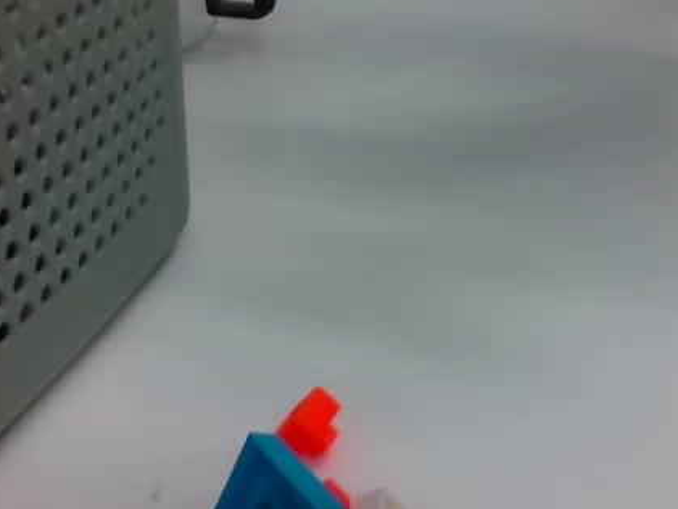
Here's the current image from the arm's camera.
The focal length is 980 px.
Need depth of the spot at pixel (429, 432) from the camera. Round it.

Depth: 29 centimeters.

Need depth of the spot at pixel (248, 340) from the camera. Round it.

Depth: 33 centimeters.

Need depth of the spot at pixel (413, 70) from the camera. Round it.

Depth: 54 centimeters.

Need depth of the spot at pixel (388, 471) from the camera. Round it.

Depth: 28 centimeters.

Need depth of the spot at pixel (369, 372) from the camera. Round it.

Depth: 31 centimeters.

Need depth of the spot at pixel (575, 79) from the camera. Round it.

Depth: 52 centimeters.

